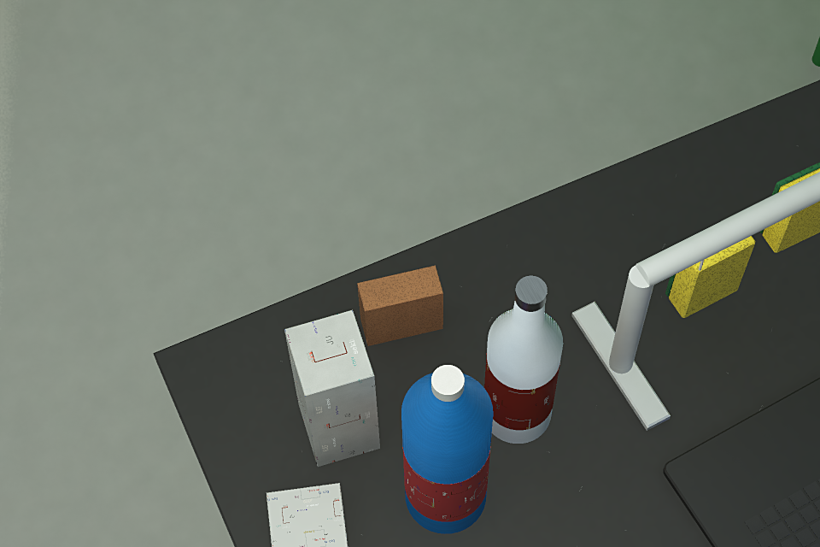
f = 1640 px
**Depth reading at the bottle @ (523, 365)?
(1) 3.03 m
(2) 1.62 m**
(2) 1.62 m

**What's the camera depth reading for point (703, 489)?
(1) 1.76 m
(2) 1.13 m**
(1) 1.76 m

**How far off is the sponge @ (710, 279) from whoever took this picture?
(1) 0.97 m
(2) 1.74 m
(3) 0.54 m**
(2) 1.74 m

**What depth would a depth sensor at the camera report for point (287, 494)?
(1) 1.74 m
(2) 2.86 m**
(1) 1.74 m

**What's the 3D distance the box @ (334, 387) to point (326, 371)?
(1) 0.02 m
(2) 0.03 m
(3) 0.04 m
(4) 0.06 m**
(1) 0.02 m

